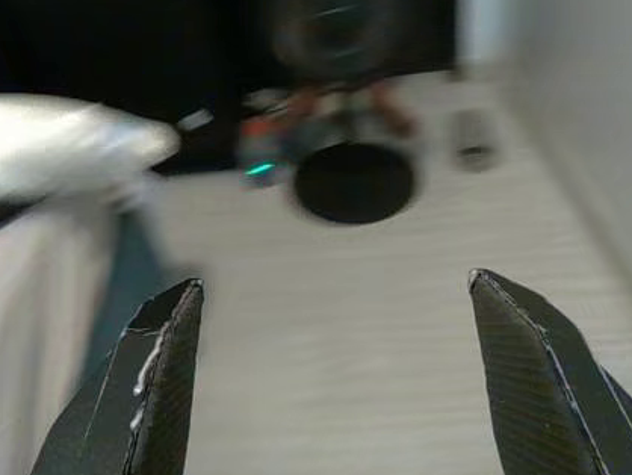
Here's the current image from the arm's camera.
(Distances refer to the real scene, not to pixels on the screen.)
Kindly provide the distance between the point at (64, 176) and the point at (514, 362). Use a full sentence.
The distance of the point at (64, 176) from the point at (514, 362) is about 763 mm.
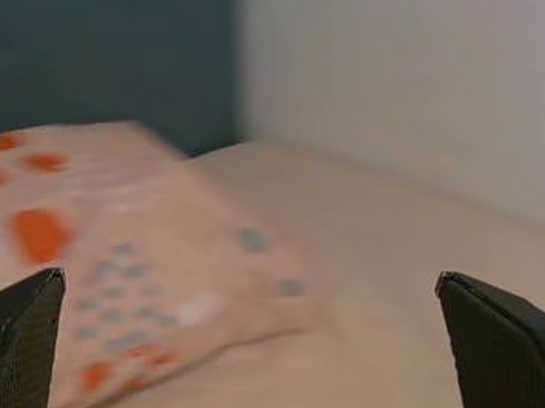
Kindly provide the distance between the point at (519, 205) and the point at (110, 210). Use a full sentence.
The distance of the point at (519, 205) from the point at (110, 210) is about 550 mm.
